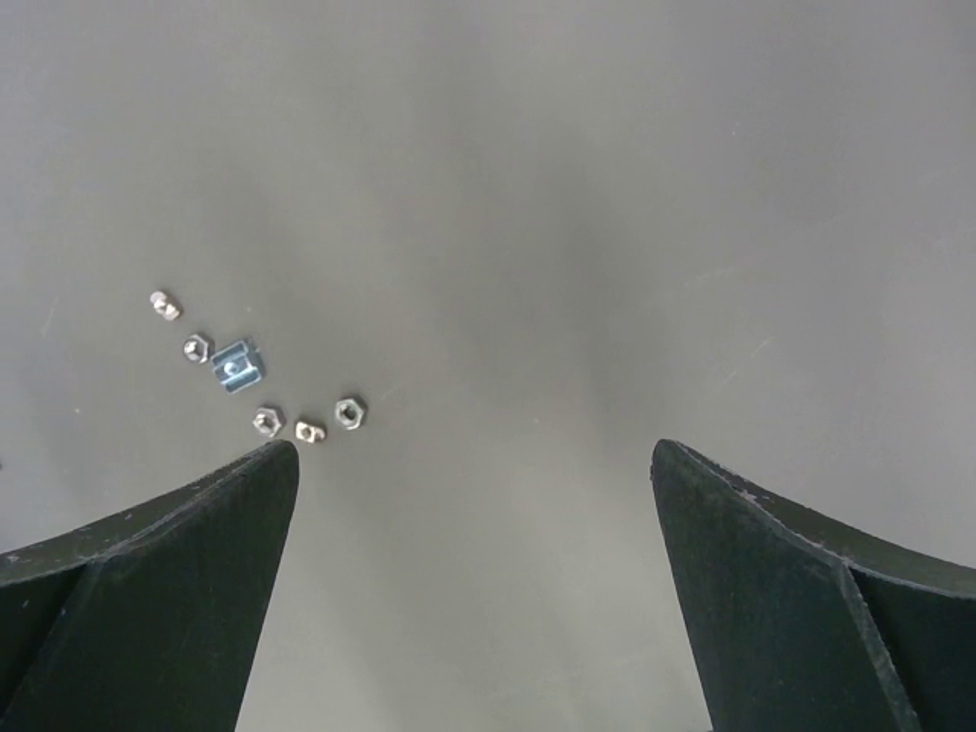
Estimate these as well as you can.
If the hex nut at (199, 346) slid a bit leftward in the camera's view, would the room between it and the gripper become smaller or larger?
Larger.
To bring the small nut at (351, 410) into the middle of the view after focusing on the hex nut at (199, 346), should I tell the operator to pan right or left?
Right.
